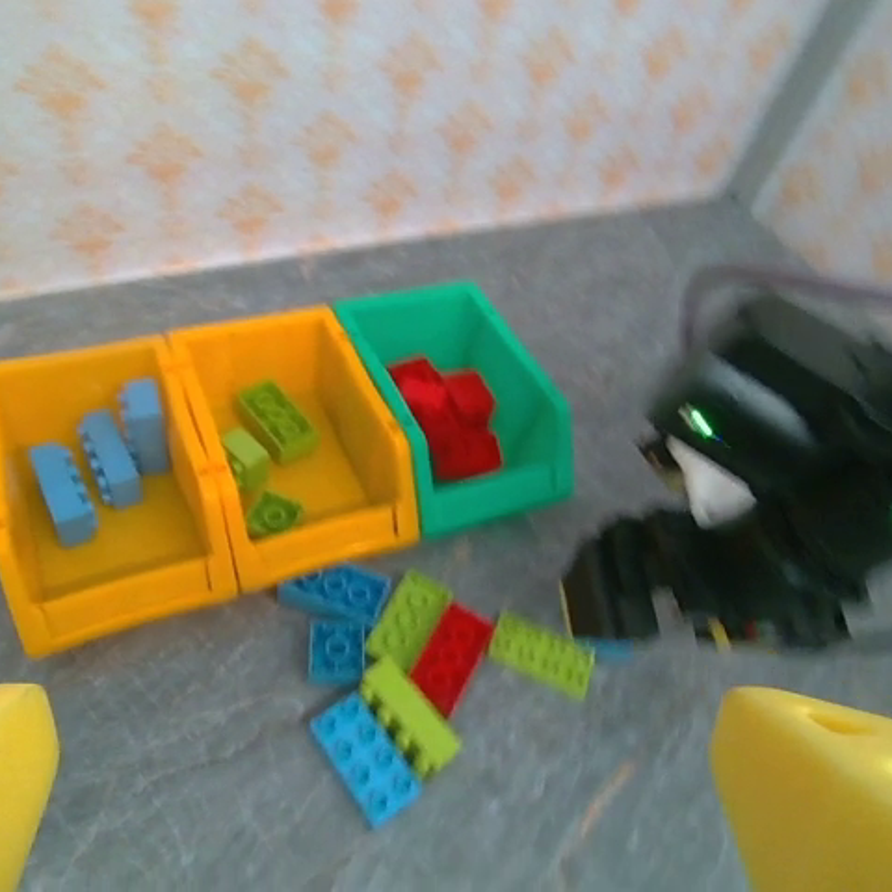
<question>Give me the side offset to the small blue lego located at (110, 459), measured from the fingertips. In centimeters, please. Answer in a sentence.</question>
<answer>To be in line with the small blue lego located at (110, 459), the fingertips should slide 17.7 cm to the left.</answer>
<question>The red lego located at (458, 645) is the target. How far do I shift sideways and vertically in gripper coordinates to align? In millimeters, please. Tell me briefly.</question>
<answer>You'd move 47 mm to the right and 227 mm down.</answer>
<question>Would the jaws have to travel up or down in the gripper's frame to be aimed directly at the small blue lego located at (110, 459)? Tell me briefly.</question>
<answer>It's down in the gripper's frame.</answer>
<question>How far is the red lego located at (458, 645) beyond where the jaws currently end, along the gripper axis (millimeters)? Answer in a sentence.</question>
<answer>To be level with the red lego located at (458, 645), the gripper must still advance 276 mm.</answer>
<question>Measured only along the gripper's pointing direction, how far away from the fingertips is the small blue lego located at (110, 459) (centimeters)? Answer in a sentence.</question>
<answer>The along-axis distance from the fingertips to the small blue lego located at (110, 459) works out to 35.3 cm.</answer>
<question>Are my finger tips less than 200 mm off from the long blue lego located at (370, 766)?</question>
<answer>No</answer>
